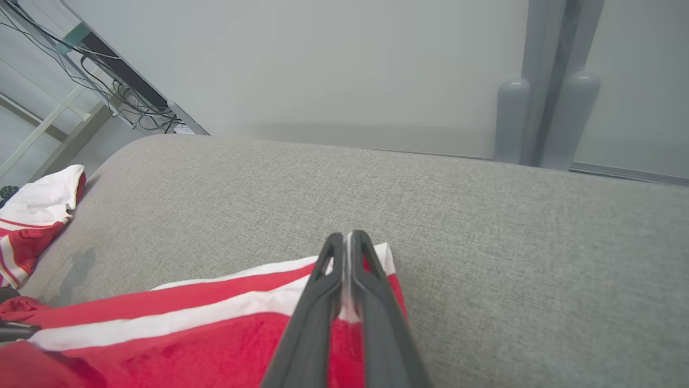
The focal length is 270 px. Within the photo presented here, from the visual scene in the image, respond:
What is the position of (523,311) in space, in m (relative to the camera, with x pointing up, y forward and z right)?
(-0.061, 0.132, 0.093)

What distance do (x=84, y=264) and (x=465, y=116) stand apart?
52.2 cm

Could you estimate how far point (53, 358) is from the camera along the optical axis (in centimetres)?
14.9

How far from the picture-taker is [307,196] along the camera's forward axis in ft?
0.756

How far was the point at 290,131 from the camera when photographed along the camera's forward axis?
68.1cm

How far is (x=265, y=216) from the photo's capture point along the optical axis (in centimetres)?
23.3

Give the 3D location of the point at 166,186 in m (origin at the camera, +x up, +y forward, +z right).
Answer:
(0.006, 0.323, -0.216)

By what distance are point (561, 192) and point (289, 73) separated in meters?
0.485

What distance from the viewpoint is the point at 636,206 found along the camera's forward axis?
13.2 cm

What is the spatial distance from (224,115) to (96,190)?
0.452 meters

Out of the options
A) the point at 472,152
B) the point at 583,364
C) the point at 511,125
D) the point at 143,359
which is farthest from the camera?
the point at 472,152

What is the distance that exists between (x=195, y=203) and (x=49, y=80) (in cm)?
223.0

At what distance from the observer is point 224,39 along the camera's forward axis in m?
0.515

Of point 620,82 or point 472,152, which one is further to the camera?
point 472,152

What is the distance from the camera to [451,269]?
15.6 centimetres

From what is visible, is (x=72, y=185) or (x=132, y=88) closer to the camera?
(x=72, y=185)

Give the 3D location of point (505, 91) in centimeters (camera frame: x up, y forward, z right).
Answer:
(13.4, 35.1, 22.1)

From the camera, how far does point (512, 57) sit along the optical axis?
1.033 feet

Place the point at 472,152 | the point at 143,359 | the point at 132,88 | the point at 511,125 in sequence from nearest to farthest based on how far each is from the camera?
the point at 143,359 < the point at 511,125 < the point at 472,152 < the point at 132,88

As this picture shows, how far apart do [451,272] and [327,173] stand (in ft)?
0.422

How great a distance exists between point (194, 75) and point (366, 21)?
20.58 inches

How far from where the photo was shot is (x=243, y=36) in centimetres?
48.7
